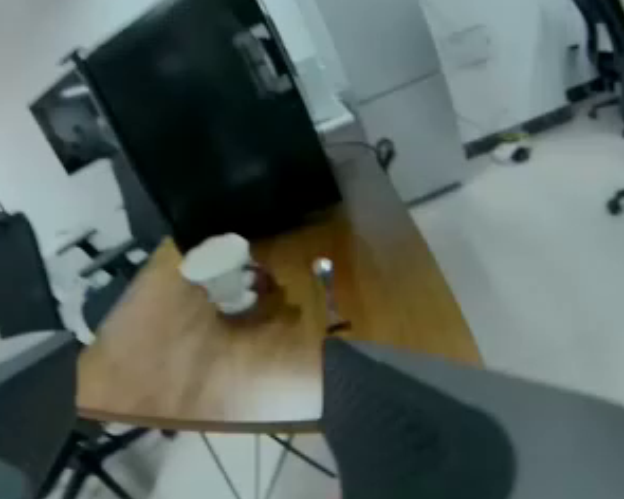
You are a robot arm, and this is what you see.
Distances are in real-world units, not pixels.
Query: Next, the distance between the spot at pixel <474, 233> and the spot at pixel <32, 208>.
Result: 3.93m
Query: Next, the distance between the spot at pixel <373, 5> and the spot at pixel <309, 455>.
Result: 1.87m
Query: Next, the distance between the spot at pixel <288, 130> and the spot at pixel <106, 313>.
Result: 1.16m
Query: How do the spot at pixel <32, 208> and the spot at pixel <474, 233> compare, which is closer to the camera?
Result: The spot at pixel <474, 233>
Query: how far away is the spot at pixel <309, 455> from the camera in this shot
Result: 0.95m
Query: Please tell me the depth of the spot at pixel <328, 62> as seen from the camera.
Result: 1.72m
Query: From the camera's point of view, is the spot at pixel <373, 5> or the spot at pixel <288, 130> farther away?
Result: The spot at pixel <373, 5>
